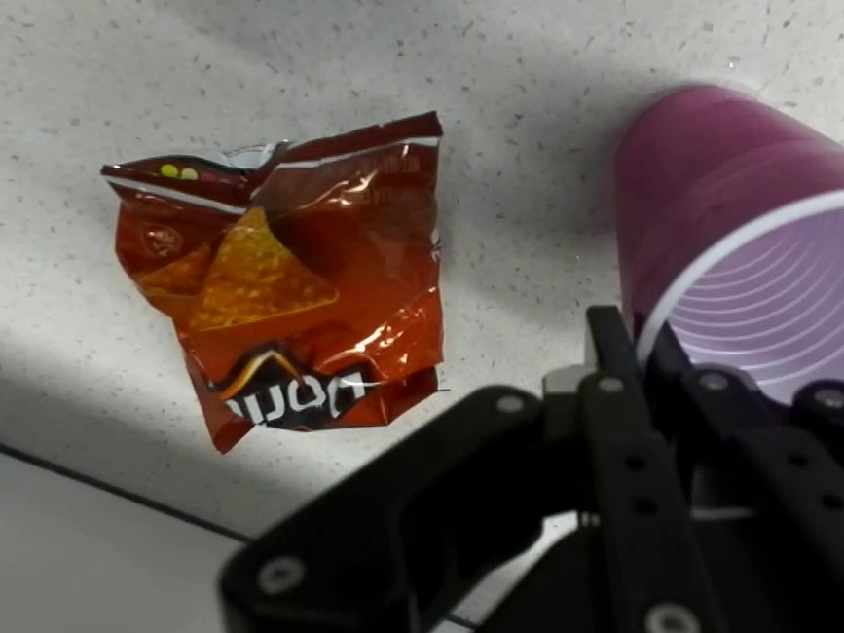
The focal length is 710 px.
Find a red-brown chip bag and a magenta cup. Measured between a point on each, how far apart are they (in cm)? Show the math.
Red-brown chip bag: at (278, 238), depth ~ 22.2 cm
Magenta cup: at (820, 272), depth ~ 20.5 cm
Gap across the image ~ 16.1 cm
Depth gap = 22.2 - 20.5 = 1.7 cm
Distance = sqrt(gap across the image**2 + depth gap**2) = sqrt(16.1**2 + 1.7**2) = 16.2 cm
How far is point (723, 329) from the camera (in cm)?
21.8
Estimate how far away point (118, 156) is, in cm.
27.5
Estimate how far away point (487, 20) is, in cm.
23.2
